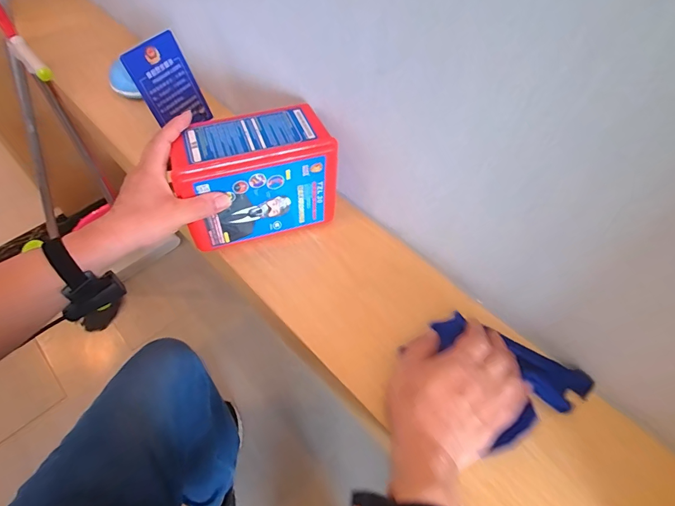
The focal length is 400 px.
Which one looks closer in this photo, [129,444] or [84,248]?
[84,248]

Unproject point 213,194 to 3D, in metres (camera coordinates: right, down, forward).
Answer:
(-0.145, -0.068, 0.456)

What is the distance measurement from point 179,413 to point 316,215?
1.219ft

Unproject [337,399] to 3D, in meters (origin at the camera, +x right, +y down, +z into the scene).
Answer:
(-0.003, 0.381, 1.050)

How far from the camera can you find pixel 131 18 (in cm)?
113.7

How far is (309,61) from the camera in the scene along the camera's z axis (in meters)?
1.40

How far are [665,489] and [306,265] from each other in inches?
17.24

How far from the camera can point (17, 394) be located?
3.430ft

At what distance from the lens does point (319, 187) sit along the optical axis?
20.37 inches

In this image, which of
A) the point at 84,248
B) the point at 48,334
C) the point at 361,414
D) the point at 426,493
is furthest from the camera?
the point at 48,334

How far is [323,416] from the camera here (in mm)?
1045

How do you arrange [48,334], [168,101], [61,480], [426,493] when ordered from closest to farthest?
[426,493] < [61,480] < [168,101] < [48,334]

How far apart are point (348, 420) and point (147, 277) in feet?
2.63

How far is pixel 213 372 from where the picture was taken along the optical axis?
45.51 inches

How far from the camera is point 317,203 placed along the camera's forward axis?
1.760ft

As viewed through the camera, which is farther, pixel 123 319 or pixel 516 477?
pixel 123 319

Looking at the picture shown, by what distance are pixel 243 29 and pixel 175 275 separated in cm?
82.7

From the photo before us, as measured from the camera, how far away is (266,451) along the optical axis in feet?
3.40

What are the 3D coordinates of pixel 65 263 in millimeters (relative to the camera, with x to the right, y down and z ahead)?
(-289, 12, 408)

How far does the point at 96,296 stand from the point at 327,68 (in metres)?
1.24

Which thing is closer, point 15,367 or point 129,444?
point 129,444

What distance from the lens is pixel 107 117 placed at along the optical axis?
2.675 feet

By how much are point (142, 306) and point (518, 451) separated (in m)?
1.16
